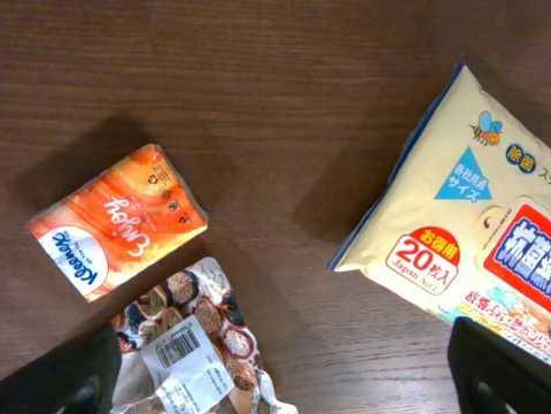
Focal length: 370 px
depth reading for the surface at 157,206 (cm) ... 18.9
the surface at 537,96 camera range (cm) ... 23.0
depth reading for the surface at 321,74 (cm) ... 21.3
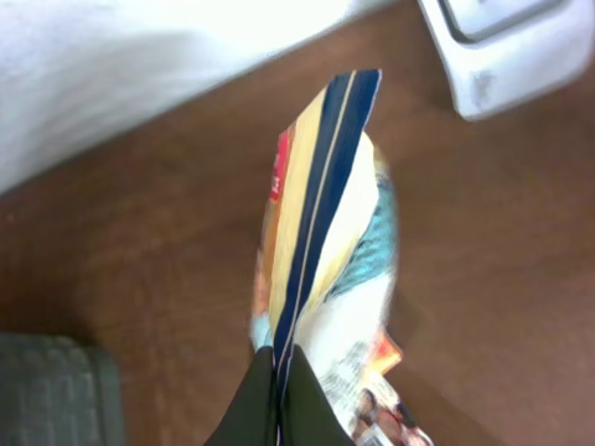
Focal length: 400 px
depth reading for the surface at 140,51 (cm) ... 37.2
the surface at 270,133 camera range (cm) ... 39.4
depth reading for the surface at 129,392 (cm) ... 39.9
